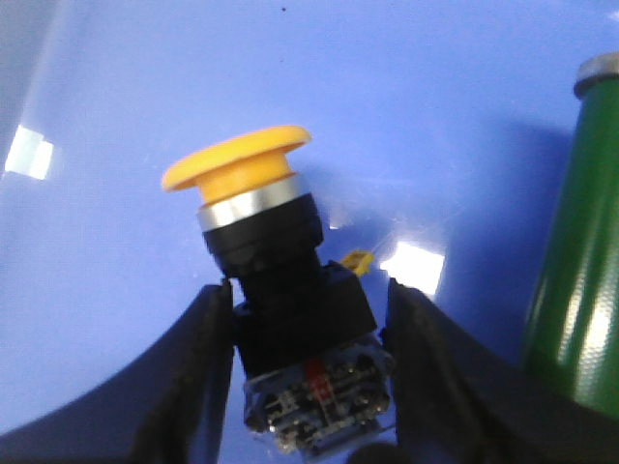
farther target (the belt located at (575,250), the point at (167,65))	point at (167,65)
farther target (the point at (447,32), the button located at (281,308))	point at (447,32)
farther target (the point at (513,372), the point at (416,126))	point at (416,126)
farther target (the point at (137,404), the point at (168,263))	point at (168,263)
